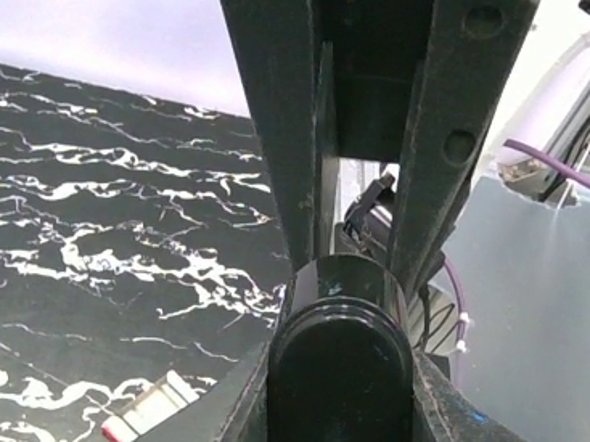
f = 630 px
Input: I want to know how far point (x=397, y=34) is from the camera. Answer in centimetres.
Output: Roughly 16.5 centimetres from the viewpoint.
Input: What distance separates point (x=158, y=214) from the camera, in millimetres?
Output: Around 640 millimetres.
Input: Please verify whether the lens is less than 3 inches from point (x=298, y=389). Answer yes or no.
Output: no
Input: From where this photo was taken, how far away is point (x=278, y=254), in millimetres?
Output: 639 millimetres from the camera.
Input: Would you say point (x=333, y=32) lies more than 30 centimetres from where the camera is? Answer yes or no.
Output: no
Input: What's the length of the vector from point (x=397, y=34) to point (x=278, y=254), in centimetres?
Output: Around 48.3 centimetres, point to point.
